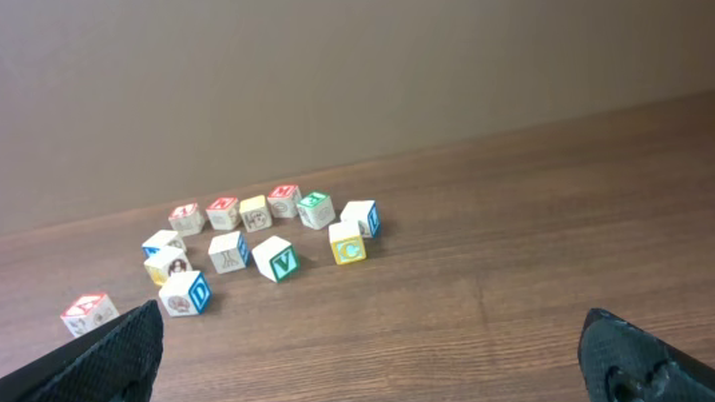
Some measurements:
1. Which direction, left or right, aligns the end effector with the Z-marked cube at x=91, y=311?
That's left.
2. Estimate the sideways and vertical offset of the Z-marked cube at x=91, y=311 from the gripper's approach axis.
You'd move 0.262 m left and 0.215 m down.
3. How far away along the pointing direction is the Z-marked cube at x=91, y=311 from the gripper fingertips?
Looks like 0.234 m.
